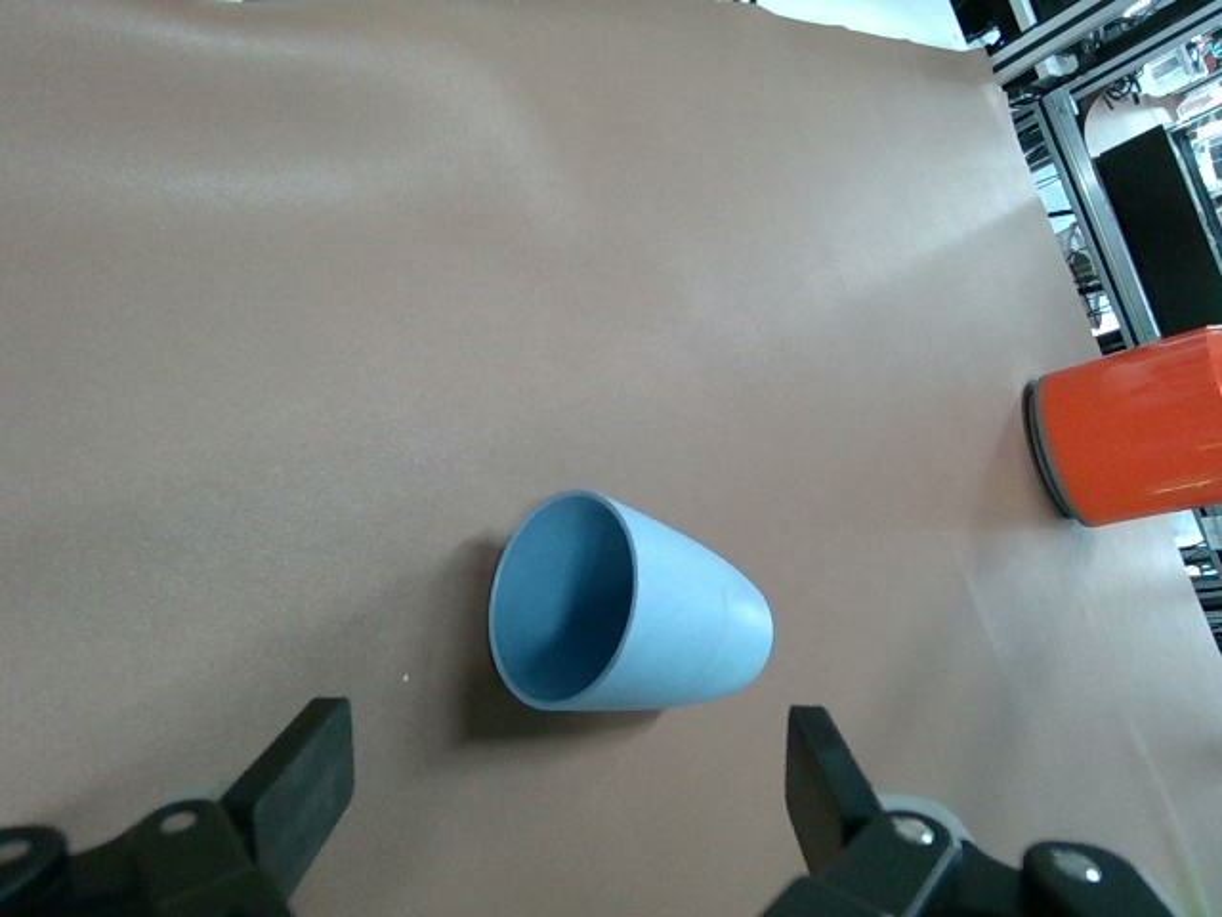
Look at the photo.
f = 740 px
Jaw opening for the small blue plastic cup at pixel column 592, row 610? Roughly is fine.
Approx. 3 inches

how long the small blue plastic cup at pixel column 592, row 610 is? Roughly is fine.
Approx. 4 inches

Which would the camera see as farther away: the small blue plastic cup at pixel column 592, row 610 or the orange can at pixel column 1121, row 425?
The orange can

